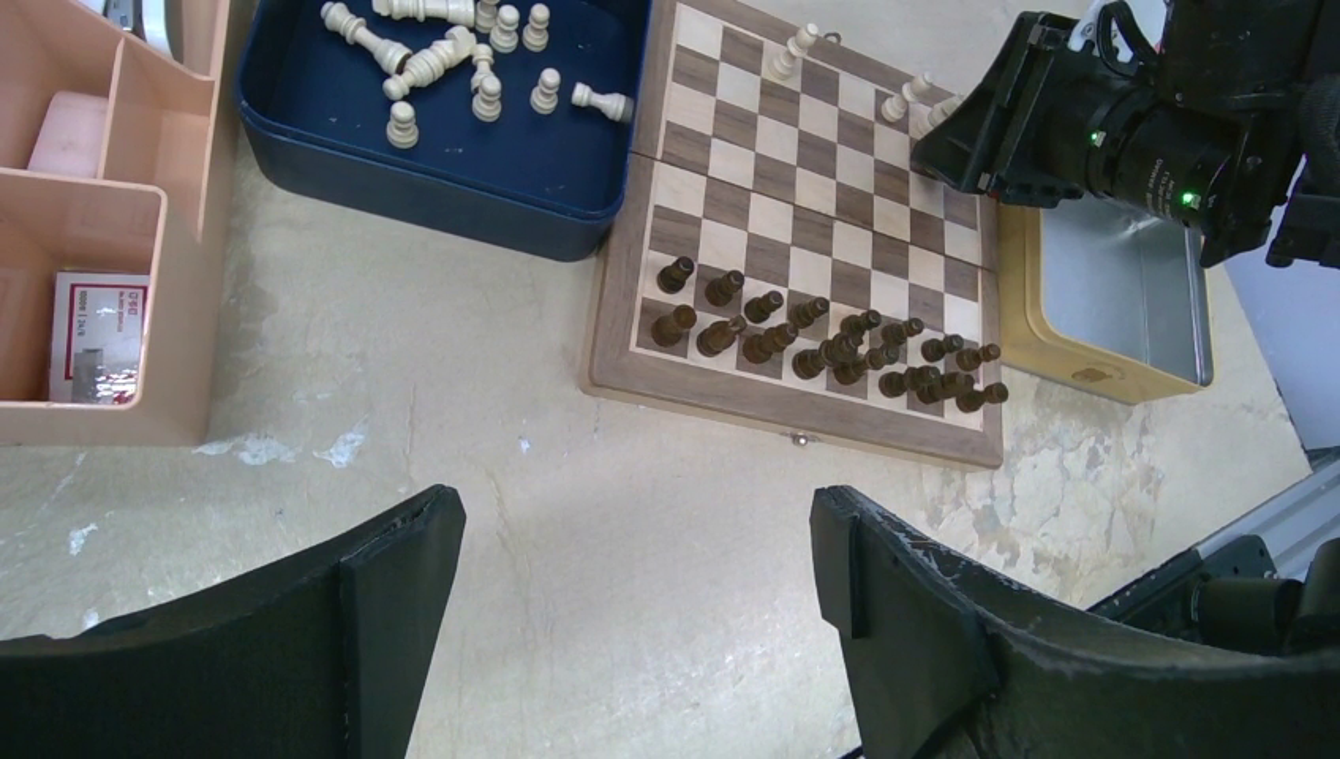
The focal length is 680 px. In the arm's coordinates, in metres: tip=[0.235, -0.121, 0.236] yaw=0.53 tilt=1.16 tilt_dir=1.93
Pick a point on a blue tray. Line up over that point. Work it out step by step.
Blue tray: at (449, 190)
Spot straight below the gripper: (504, 552)
Error right in the image: about -0.047 m
Error up in the image: about 0.169 m
Image right, in the arm's axes = (cos(yaw), sin(yaw)) = (cos(0.53), sin(0.53)) = (0.863, 0.506)
Image up, in the arm's axes = (-sin(yaw), cos(yaw)) = (-0.506, 0.863)
Move = error right * image right + error up * image up = -0.047 * (0.863, 0.506) + 0.169 * (-0.506, 0.863) = (-0.126, 0.122) m
New position = tip + move = (0.235, -0.121) + (-0.126, 0.122) = (0.109, 0.001) m
Distance to move = sqrt((-0.126)^2 + 0.122^2) = 0.175 m
Already lined up (within 0.02 m)? 0.175 >= 0.02, so no
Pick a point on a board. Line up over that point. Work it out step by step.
Board: at (775, 188)
Spot straight below the gripper: (504, 552)
Error right in the image: about 0.148 m
Error up in the image: about 0.229 m
Image right, in the arm's axes = (cos(yaw), sin(yaw)) = (cos(0.53), sin(0.53)) = (0.863, 0.506)
Image up, in the arm's axes = (-sin(yaw), cos(yaw)) = (-0.506, 0.863)
Move = error right * image right + error up * image up = 0.148 * (0.863, 0.506) + 0.229 * (-0.506, 0.863) = (0.012, 0.273) m
New position = tip + move = (0.235, -0.121) + (0.012, 0.273) = (0.247, 0.152) m
Distance to move = sqrt(0.012^2 + 0.273^2) = 0.273 m
Already lined up (within 0.02 m)? 0.273 >= 0.02, so no
